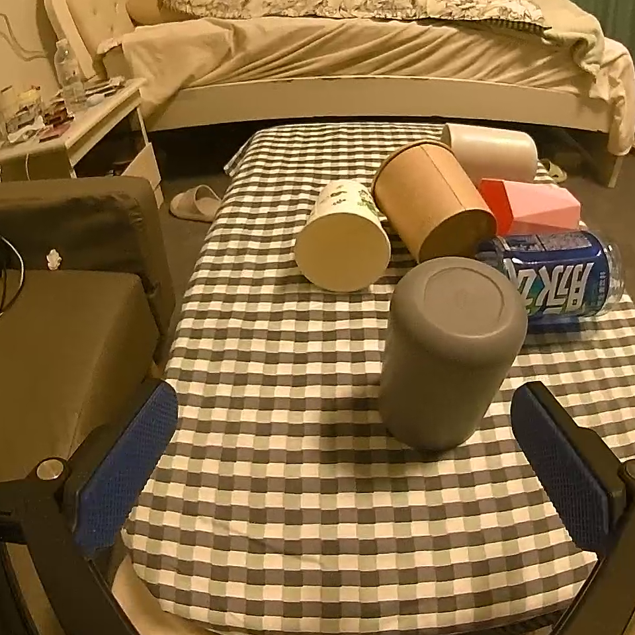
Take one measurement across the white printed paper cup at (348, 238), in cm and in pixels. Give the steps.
Real size: about 6.8 cm
Edges: (307, 218), (389, 259)
Size in pixels = sqrt((389 - 307)^2 + (259 - 218)^2) = 92 px
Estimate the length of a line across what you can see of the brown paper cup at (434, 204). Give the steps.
Real size: about 7.4 cm
Edges: (395, 231), (470, 180)
Size in pixels = sqrt((470 - 395)^2 + (231 - 180)^2) = 91 px
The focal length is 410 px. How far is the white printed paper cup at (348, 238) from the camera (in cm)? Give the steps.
Distance = focal length * real size / size in pixels = 410 * 6.8 / 92 = 30.3 cm
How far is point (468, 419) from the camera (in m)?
0.20
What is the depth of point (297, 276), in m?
0.34
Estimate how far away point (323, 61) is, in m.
1.16
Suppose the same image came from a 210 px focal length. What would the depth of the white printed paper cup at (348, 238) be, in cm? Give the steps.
Distance = focal length * real size / size in pixels = 210 * 6.8 / 92 = 15.5 cm
